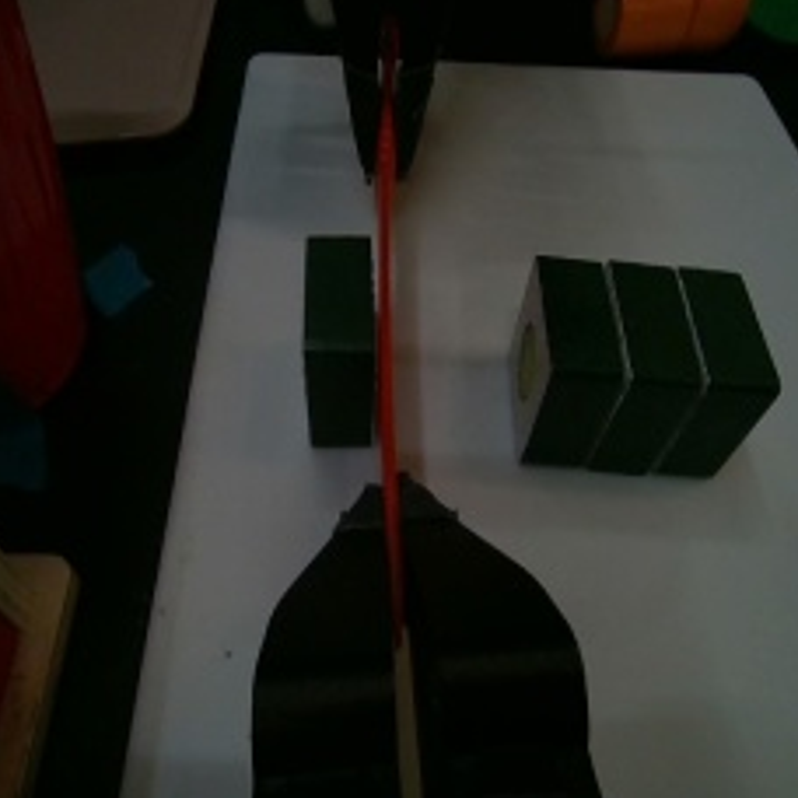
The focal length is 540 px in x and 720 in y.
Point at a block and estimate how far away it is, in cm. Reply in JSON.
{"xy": [337, 313], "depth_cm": 15.7}
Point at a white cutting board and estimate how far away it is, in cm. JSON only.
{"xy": [694, 607], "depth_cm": 16.7}
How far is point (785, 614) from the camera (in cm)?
16.7
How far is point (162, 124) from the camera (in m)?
0.28
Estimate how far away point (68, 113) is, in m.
0.28
